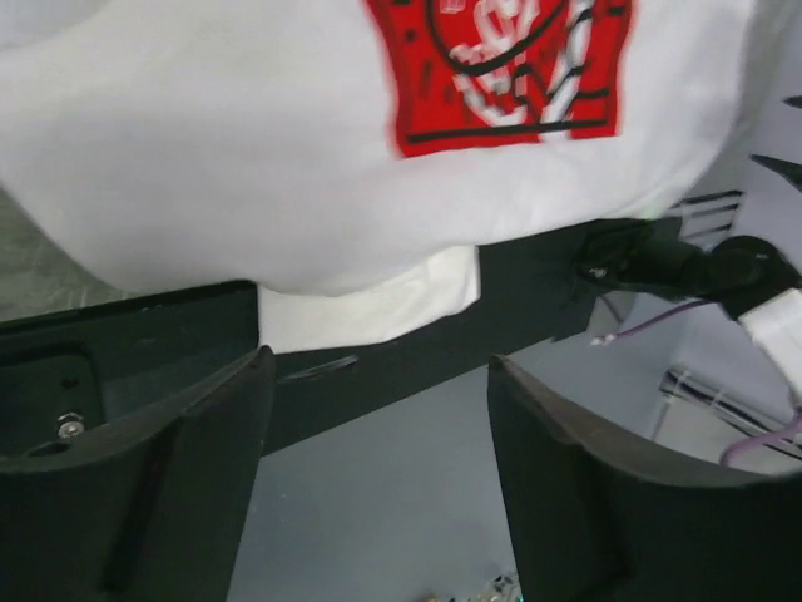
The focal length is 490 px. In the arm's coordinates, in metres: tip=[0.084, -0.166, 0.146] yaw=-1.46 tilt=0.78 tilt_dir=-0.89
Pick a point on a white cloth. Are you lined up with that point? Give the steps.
White cloth: pixel (191, 143)
Going straight down, the gripper lands at: (214, 236)
Gap right in the picture ≈ -0.003 m
Gap up in the picture ≈ 0.046 m
Picture right, in the arm's axes = (cos(yaw), sin(yaw)) = (cos(-1.46), sin(-1.46)) = (0.111, -0.994)
Picture up, in the arm's axes = (-sin(yaw), cos(yaw)) = (0.994, 0.111)
Move = gap right * picture right + gap up * picture up = -0.003 * (0.111, -0.994) + 0.046 * (0.994, 0.111) = (0.045, 0.008) m
Target = tip + move = (0.084, -0.166) + (0.045, 0.008) = (0.129, -0.158) m
Distance to move = sqrt(0.045^2 + 0.008^2) = 0.046 m
Lined up (within 0.02 m)? 0.046 >= 0.02, so no
